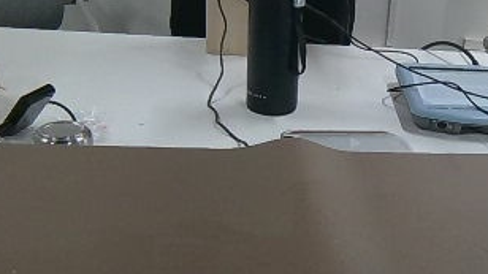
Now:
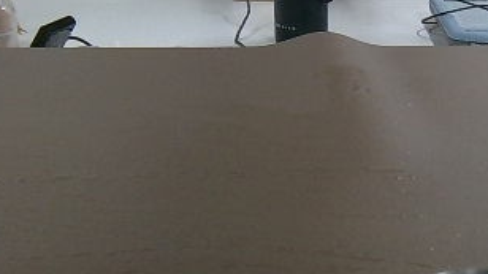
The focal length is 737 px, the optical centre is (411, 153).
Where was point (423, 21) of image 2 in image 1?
[389, 88]
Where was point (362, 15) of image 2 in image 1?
[331, 76]
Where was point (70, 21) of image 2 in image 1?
[49, 89]
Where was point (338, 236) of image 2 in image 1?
out of view
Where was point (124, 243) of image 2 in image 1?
out of view
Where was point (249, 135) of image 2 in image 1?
[220, 262]
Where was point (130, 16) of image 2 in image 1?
[106, 70]
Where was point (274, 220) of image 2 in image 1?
out of view
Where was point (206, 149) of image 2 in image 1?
out of view
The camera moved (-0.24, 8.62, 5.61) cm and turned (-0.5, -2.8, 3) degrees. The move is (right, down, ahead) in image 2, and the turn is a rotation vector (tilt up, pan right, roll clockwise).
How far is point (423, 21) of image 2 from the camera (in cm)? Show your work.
In image 1: (389, 88)
Lens distortion: small
Without the rotation = (389, 88) rotated by (0.5, 2.8, -3) degrees = (421, 82)
Disparity in y = 82 − 21 = 61 px
Pixels from centre = 82 − 153 = -71 px
Depth = (focal length × move down − pixels from centre × move ahead) / disparity = (737 × 8.62 − (-71) × 5.61) / 61 = (6352.94 − (-398.31)) / 61 = 6751.25 / 61 = 110.7 cm
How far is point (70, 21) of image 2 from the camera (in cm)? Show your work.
In image 1: (49, 89)
Lens distortion: small
Without the rotation = (49, 89) rotated by (0.5, 2.8, -3) degrees = (90, 102)
Disparity in y = 102 − 21 = 81 px
Pixels from centre = 102 − 153 = -51 px
Depth = (focal length × move down − pixels from centre × move ahead) / disparity = (737 × 8.62 − (-51) × 5.61) / 81 = (6352.94 − (-286.11)) / 81 = 6639.05 / 81 = 82.0 cm
